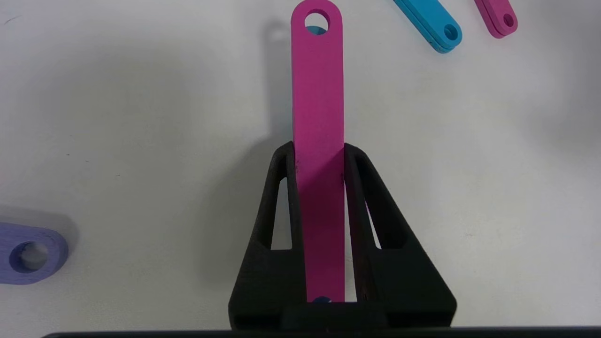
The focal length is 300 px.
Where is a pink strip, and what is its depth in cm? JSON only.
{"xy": [318, 85], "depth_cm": 11.6}
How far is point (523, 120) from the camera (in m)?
0.20
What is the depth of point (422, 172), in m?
0.17
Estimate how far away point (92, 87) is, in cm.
12.0
